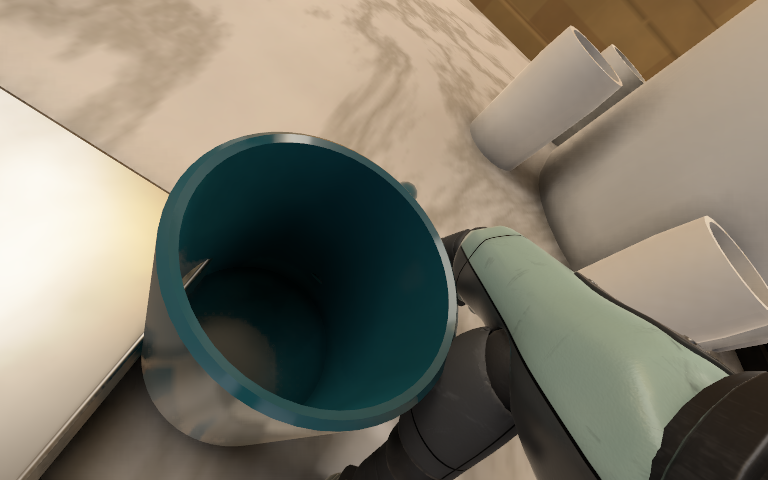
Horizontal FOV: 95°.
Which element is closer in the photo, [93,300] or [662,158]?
[93,300]

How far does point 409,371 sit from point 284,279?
0.331 feet

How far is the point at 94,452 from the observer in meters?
0.120

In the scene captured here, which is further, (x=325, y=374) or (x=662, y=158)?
(x=662, y=158)

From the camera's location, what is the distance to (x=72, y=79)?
0.582ft

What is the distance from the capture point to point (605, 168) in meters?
0.354

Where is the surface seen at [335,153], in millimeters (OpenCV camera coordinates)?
(-16, -29, 117)

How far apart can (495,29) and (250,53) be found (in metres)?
0.613

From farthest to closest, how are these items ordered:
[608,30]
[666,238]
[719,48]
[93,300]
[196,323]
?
[608,30] > [719,48] > [666,238] > [93,300] > [196,323]

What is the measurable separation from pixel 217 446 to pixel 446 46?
1.740 ft

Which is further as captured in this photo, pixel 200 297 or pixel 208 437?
pixel 200 297

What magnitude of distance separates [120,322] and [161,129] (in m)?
0.118

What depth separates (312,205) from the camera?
0.456ft

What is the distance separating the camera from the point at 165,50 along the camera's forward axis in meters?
0.219

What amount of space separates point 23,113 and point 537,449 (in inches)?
8.00

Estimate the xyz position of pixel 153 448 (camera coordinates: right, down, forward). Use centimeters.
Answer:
(-8.4, 7.6, 12.8)

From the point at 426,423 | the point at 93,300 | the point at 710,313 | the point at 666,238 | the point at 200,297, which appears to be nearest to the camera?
the point at 426,423

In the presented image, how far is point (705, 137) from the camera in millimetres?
290

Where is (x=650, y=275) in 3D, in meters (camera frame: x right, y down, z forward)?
(0.182, 0.024, 0.240)

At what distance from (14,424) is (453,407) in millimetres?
120

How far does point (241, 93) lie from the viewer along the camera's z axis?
237mm

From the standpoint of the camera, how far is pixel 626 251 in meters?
0.269

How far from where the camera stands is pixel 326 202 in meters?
0.137
